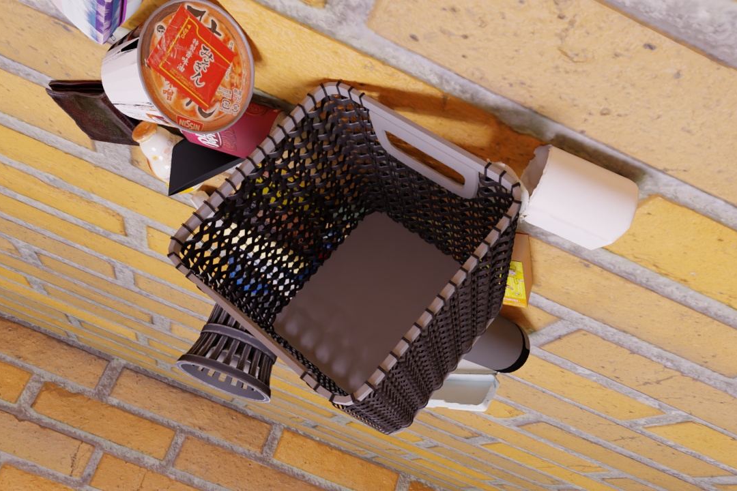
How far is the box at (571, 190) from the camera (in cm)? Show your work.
Endpoints: (520, 175), (631, 224)
Physical size ≈ 11.7 cm
Size in pixels = √((631 − 520)² + (224 − 175)²) = 121 px
Focal length ≈ 630 px
Depth = focal length × physical size / size in pixels = 630 × 11.7 / 121 = 60.9 cm
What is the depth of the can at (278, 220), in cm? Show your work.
Endpoints: (203, 222), (353, 222)
Physical size ≈ 19.9 cm
Size in pixels = 353 − 203 = 150 px
Depth = focal length × physical size / size in pixels = 630 × 19.9 / 150 = 83.6 cm
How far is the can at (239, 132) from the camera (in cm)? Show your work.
Endpoints: (202, 146), (284, 112)
Physical size ≈ 10.1 cm
Size in pixels = √((284 − 202)² + (146 − 112)²) = 89 px
Depth = focal length × physical size / size in pixels = 630 × 10.1 / 89 = 71.5 cm
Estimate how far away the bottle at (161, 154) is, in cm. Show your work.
Endpoints: (147, 121), (189, 192)
Physical size ≈ 10.8 cm
Size in pixels = √((189 − 147)² + (192 − 121)²) = 82 px
Depth = focal length × physical size / size in pixels = 630 × 10.8 / 82 = 83.0 cm
